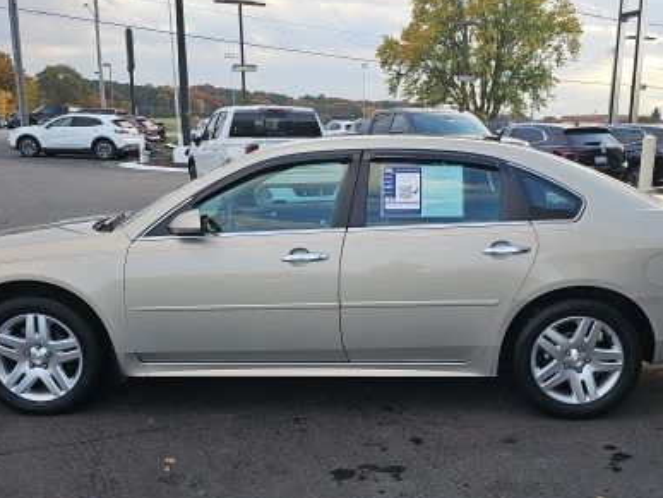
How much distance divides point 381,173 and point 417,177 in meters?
0.20

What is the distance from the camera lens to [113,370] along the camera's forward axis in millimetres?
4741

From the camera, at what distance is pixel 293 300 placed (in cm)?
429

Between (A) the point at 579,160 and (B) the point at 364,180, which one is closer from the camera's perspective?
(B) the point at 364,180

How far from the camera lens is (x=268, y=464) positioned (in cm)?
388

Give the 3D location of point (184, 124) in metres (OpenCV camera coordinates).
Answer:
(-4.69, -3.97, 26.46)

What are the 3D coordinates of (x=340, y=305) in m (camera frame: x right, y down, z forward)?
(0.05, 0.30, 4.29)

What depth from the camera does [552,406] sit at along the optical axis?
4340 millimetres

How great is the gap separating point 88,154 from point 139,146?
4272 mm

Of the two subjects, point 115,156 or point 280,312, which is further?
point 115,156

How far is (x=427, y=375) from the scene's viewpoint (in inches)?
174

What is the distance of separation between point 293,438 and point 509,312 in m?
1.33

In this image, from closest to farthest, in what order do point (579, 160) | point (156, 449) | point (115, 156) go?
point (156, 449), point (579, 160), point (115, 156)

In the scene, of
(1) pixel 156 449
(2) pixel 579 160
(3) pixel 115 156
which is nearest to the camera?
(1) pixel 156 449

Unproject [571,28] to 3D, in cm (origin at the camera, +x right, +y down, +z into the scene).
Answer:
(1811, -1662, 6128)

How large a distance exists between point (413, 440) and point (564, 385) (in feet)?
3.04

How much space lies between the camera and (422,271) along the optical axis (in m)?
4.26

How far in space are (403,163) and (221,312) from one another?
1.28 metres

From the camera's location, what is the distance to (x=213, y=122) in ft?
56.7

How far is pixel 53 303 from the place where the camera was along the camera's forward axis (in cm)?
448

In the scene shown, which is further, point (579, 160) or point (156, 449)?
point (579, 160)

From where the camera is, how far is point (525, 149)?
4.57m

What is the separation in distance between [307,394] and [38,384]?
152 cm
